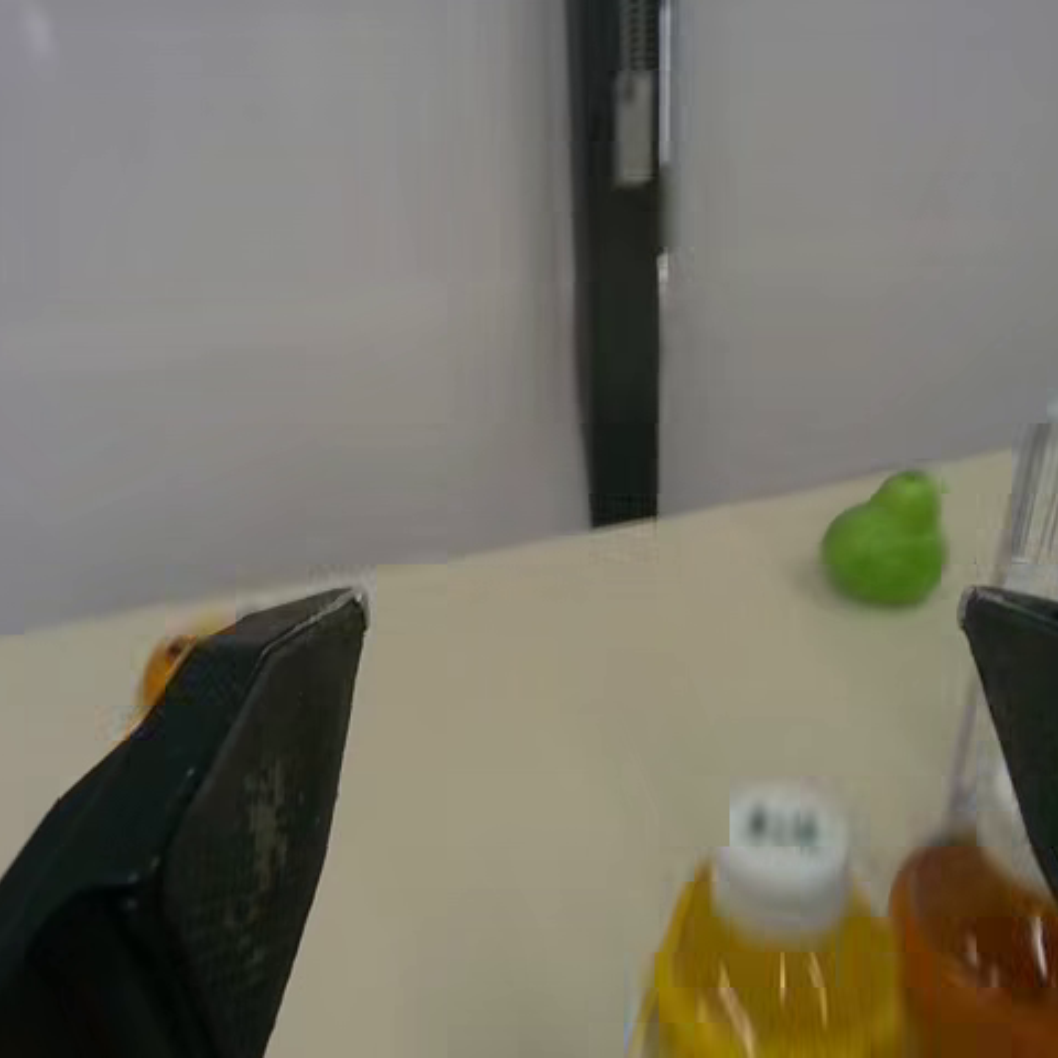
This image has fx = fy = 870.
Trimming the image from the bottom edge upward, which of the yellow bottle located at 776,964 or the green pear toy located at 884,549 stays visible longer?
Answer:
the green pear toy
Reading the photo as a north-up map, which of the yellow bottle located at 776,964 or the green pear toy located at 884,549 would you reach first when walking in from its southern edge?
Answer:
the yellow bottle
